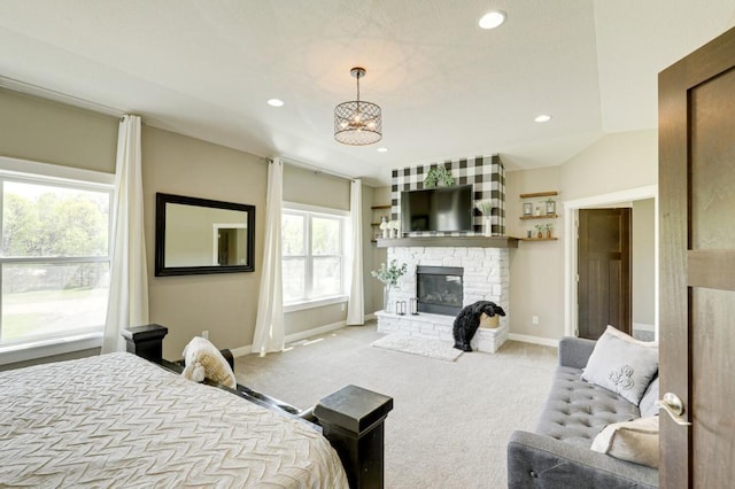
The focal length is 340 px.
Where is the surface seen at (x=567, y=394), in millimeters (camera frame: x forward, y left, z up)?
(2283, -1338, -1001)

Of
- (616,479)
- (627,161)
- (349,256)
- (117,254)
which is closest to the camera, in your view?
(616,479)

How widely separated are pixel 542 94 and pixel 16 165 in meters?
4.47

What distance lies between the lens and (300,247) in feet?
18.1

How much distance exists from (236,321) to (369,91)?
10.5ft

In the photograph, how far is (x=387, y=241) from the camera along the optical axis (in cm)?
573

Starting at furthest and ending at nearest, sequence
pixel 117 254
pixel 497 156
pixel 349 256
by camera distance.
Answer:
1. pixel 349 256
2. pixel 497 156
3. pixel 117 254

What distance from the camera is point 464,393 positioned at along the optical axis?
331 centimetres

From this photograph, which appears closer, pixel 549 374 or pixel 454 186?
pixel 549 374

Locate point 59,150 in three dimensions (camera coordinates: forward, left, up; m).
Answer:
(2.99, 2.70, 0.82)

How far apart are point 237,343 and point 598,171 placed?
16.7 feet

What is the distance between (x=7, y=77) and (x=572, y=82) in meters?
4.44

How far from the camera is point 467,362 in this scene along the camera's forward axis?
421 centimetres

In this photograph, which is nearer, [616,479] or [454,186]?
[616,479]

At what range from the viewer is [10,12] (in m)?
1.96

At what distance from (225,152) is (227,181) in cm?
37

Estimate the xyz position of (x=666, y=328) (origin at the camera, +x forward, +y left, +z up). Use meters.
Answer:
(1.05, -0.92, -0.26)

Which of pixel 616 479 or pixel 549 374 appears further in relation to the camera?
pixel 549 374

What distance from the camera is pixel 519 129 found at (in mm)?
3973

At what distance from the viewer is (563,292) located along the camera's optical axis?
16.1 ft

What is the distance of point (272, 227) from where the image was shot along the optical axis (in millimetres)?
4629

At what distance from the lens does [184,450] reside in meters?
1.10

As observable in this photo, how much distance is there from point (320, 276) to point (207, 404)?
4.44 m
